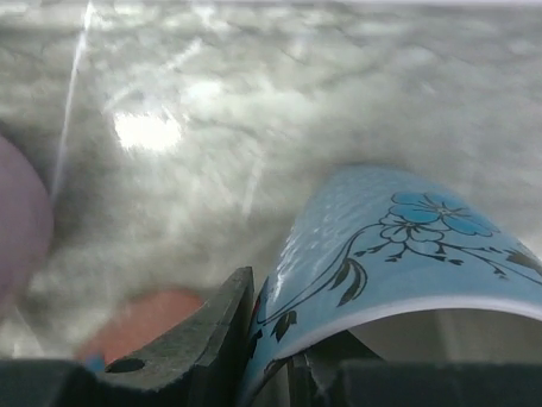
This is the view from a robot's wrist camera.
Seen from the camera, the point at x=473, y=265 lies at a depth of 3.4 inches.
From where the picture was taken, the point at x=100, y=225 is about 7.9 inches away.
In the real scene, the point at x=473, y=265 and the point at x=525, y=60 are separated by 4.9 inches, point to point.
